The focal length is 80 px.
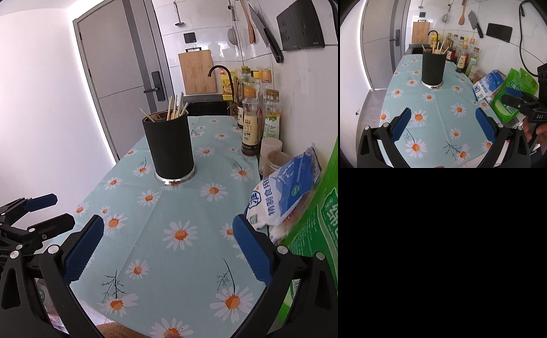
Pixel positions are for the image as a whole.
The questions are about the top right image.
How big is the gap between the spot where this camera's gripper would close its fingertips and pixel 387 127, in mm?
93

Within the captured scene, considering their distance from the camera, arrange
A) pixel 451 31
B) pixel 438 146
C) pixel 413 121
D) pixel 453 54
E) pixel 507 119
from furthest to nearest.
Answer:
pixel 451 31 → pixel 453 54 → pixel 507 119 → pixel 413 121 → pixel 438 146

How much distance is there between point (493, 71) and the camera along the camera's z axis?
365mm

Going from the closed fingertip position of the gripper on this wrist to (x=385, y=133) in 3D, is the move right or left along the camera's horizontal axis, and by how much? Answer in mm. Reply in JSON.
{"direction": "left", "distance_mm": 55}

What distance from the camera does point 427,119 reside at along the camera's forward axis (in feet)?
0.809

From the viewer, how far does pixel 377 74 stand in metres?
1.139

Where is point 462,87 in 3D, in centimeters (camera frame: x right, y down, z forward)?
(9.9, 0.6, 41.9)

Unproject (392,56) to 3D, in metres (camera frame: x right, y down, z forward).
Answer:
(-0.869, -0.506, 1.078)

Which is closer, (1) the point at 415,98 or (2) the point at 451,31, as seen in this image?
(1) the point at 415,98

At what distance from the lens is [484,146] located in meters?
0.181

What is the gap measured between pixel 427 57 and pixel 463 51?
0.282 metres

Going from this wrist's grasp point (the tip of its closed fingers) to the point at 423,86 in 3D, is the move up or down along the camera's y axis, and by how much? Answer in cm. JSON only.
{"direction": "up", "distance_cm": 3.2}

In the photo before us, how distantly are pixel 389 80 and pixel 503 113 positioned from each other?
1.735 meters

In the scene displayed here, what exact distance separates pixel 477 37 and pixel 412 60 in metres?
0.541

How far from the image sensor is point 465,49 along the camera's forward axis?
0.462 m

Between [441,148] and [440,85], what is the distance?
0.945 ft

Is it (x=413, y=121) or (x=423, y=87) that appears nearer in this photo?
(x=413, y=121)

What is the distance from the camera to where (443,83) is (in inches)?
16.69

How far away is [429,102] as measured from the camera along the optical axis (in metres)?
0.309

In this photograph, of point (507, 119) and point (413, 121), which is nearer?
point (413, 121)

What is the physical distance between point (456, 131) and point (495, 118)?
0.629ft

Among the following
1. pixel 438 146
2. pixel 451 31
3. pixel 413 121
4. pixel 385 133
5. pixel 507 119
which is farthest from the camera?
pixel 451 31

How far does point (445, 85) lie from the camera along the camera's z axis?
0.409 m

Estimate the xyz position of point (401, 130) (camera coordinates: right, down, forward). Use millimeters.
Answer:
(-49, 50, 73)

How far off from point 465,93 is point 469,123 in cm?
16.6

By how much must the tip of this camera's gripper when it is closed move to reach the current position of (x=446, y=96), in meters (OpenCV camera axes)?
(0.009, 0.009, 0.218)

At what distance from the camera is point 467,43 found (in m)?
0.537
